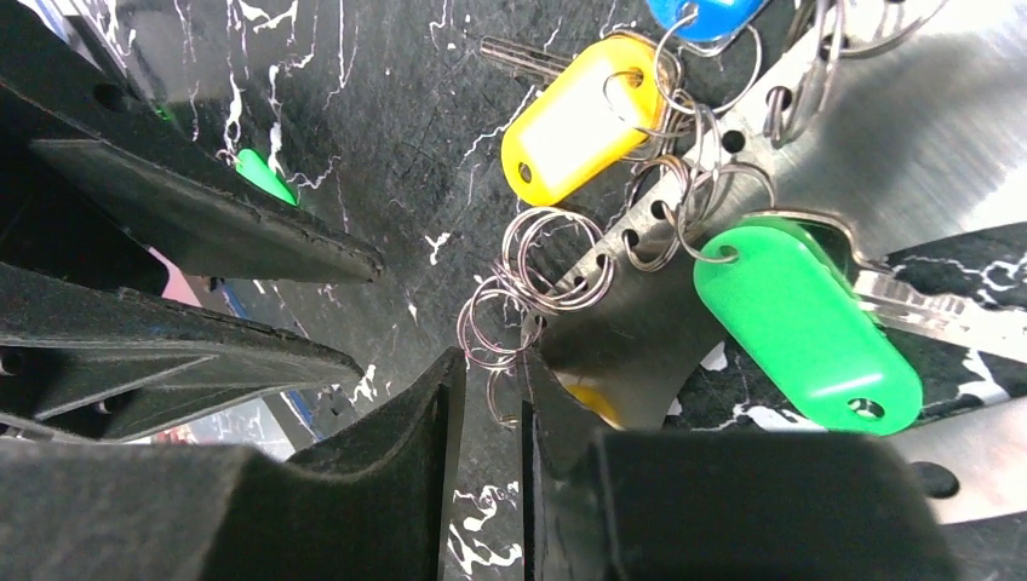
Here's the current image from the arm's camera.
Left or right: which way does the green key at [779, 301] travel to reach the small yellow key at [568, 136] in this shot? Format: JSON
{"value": "left"}

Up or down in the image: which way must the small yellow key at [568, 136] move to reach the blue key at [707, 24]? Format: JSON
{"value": "up"}

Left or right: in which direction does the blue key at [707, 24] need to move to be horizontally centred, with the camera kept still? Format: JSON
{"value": "left"}

